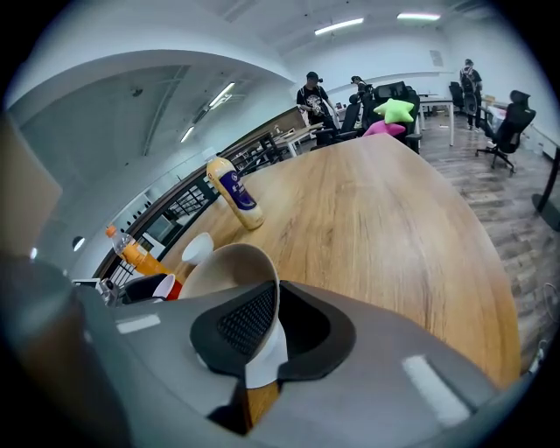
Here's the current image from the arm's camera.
1. Distance of the spot at pixel (285, 118) relative to the spot at pixel (367, 297)?
[a] 2.862 m
[b] 6.082 m
b
2. How far does the spot at pixel (220, 273) sit from the spot at pixel (283, 129)?
[a] 4.055 m
[b] 6.105 m
b
3. How far is the spot at pixel (390, 193) from the spot at pixel (251, 203)?
[a] 1.614 m
[b] 0.542 m
[c] 0.935 m
[d] 0.314 m
d
4. Depth of the spot at pixel (220, 273) from the viewer?
[a] 0.042 m
[b] 0.061 m
[c] 0.130 m
[d] 0.089 m
c
